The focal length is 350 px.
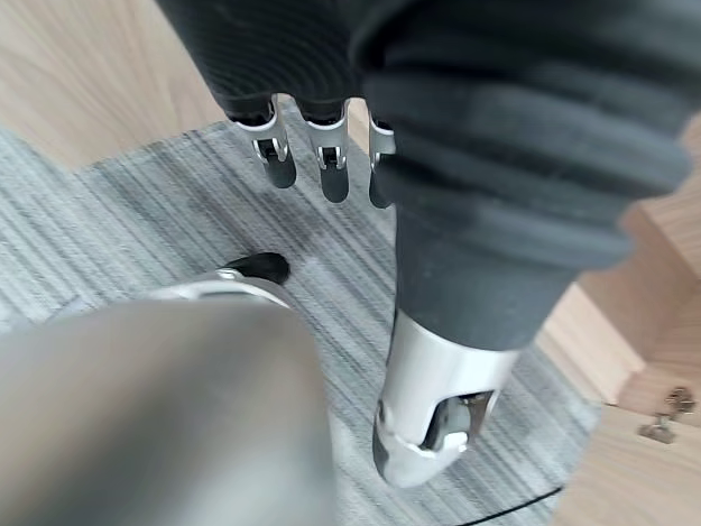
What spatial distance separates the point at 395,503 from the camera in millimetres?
582

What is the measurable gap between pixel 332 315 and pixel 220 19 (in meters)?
0.563

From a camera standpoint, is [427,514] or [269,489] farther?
[427,514]

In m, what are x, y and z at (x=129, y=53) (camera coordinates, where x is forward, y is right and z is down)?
(0.405, -0.242, -0.230)

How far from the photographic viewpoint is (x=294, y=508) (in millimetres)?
128

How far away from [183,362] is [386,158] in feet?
0.390

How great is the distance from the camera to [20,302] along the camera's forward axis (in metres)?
0.543

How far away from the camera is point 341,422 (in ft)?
1.931

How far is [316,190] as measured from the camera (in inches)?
25.13

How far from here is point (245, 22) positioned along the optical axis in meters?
0.069

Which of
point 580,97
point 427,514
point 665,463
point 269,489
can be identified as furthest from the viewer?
point 427,514

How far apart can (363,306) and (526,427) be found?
38.9cm

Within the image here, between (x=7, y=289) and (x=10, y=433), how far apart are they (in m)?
0.621

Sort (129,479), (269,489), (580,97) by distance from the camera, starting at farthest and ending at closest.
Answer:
(269,489) > (129,479) > (580,97)

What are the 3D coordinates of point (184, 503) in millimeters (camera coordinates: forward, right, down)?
(105, -51, 73)

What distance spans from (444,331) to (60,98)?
0.529 metres

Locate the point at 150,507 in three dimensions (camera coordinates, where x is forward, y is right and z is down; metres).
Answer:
(0.099, -0.058, 0.071)

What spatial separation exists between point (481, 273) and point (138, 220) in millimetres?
646

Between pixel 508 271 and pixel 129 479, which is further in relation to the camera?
pixel 129 479

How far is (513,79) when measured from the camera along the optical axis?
5.1 cm

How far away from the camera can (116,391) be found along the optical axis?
118 millimetres

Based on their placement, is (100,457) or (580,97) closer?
(580,97)

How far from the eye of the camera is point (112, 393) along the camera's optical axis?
0.385 feet
